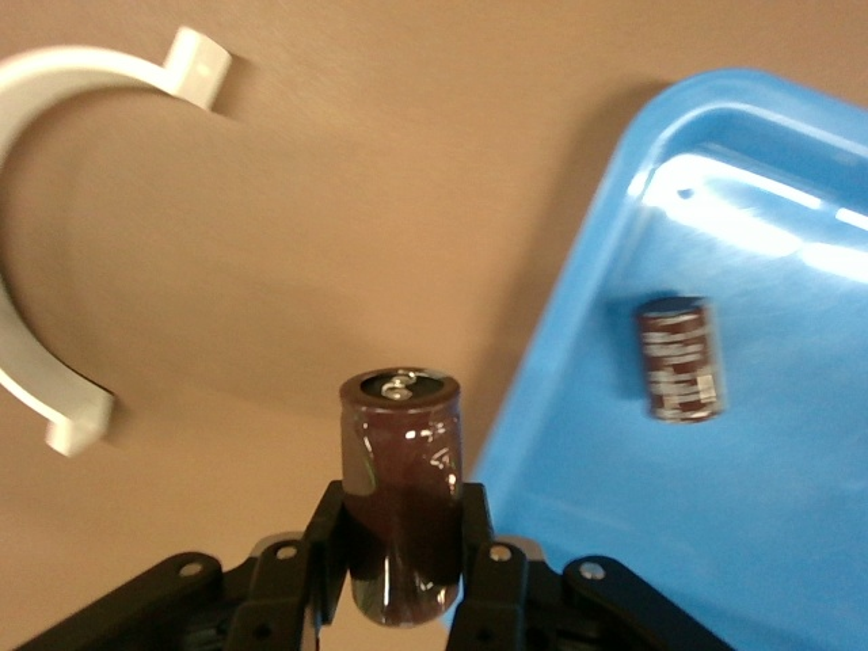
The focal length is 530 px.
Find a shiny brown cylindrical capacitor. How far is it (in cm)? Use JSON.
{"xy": [399, 417], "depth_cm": 11.8}
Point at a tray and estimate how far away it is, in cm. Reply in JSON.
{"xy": [730, 202], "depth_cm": 21.1}
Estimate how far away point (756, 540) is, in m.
0.249
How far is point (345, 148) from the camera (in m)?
0.221
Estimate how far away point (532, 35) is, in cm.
20.4
